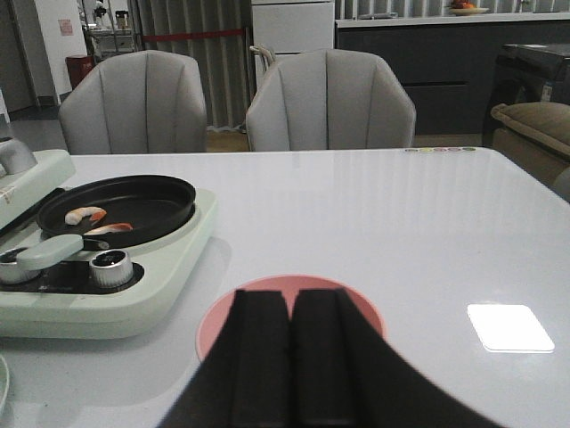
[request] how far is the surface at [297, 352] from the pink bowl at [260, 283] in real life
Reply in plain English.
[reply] Straight-line distance, the pink bowl at [260, 283] to the surface at [297, 352]: 11.7 inches.
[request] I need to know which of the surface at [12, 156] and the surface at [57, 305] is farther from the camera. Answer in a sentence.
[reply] Measured from the camera, the farther of the surface at [12, 156] and the surface at [57, 305] is the surface at [12, 156].
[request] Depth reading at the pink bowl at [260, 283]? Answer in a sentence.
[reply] The pink bowl at [260, 283] is at a depth of 15.0 inches.
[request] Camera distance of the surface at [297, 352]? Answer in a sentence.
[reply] Along the camera's viewing axis, the surface at [297, 352] is 3.4 inches out.
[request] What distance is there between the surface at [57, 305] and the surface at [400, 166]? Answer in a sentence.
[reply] The straight-line distance between the surface at [57, 305] and the surface at [400, 166] is 24.6 inches.
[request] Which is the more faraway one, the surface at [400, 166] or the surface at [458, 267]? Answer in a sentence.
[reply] Of the surface at [400, 166] and the surface at [458, 267], the more distant from the viewpoint is the surface at [400, 166].
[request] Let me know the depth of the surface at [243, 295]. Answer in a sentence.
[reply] Relative to the camera, the surface at [243, 295] sits at a depth of 4.1 inches.
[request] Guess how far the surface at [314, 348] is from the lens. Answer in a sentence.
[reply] The surface at [314, 348] sits 3.5 inches from the camera.
